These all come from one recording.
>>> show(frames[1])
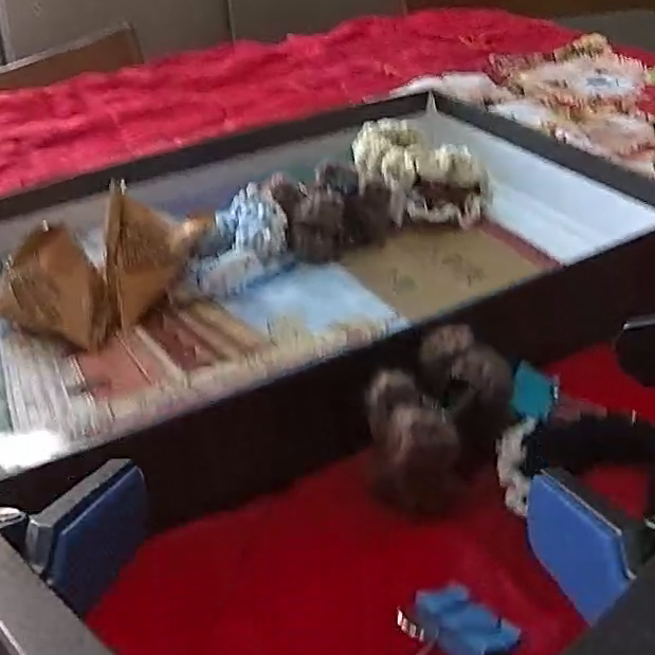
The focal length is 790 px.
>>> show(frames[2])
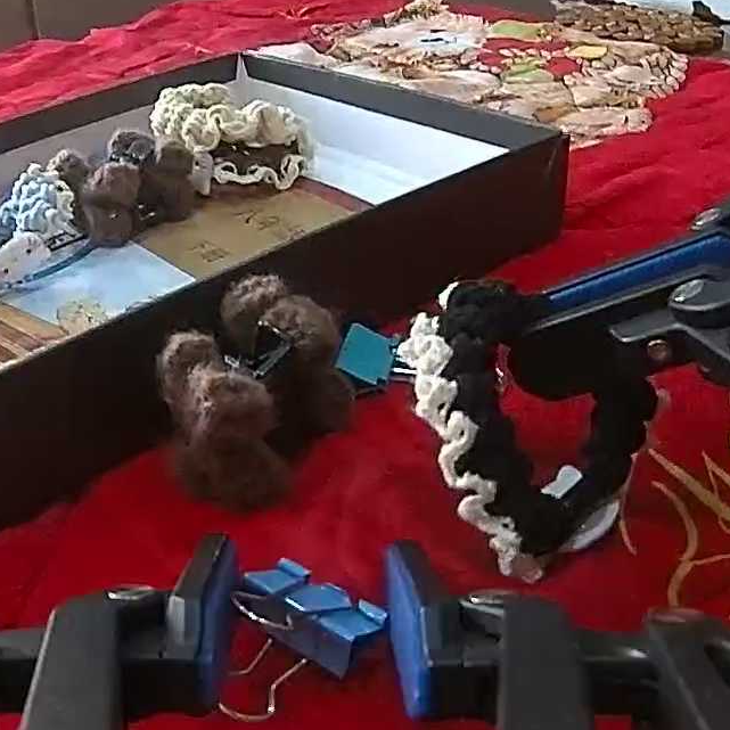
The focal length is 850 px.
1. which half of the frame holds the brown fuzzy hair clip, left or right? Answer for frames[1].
Right
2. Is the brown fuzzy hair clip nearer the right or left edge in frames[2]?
Left
